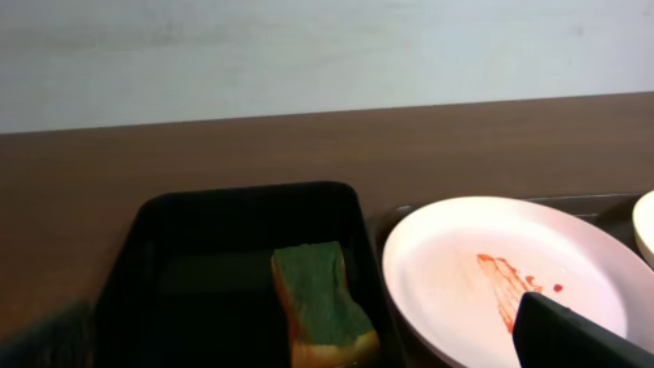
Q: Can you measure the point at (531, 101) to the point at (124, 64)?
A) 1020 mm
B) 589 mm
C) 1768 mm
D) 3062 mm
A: B) 589 mm
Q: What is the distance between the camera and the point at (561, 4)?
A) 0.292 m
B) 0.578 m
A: B) 0.578 m
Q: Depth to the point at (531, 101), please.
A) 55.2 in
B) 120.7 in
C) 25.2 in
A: C) 25.2 in
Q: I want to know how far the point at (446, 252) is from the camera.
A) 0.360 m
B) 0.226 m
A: A) 0.360 m
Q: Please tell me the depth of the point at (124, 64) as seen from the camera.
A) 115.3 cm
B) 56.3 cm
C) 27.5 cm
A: B) 56.3 cm
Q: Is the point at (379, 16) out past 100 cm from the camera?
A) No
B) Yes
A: A) No
